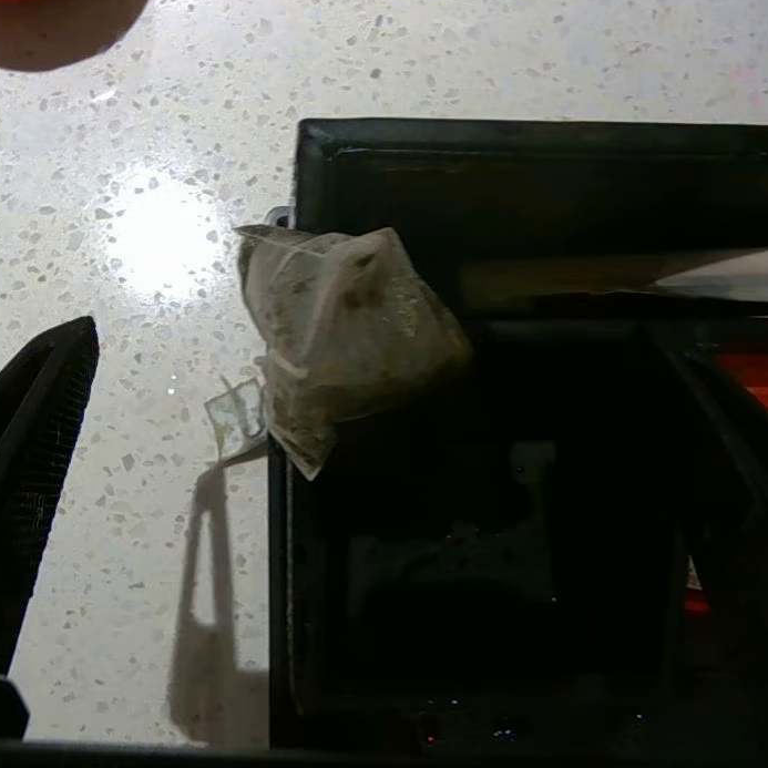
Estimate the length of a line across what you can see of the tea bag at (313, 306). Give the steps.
Physical span ≈ 3.9 cm
Endpoints: (257, 225), (385, 409)
Span in pixels = √((385 − 257)² + (409 − 225)²) = 224 px
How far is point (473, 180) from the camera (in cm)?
14.0
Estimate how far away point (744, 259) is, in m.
0.167
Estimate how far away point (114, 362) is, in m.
0.206
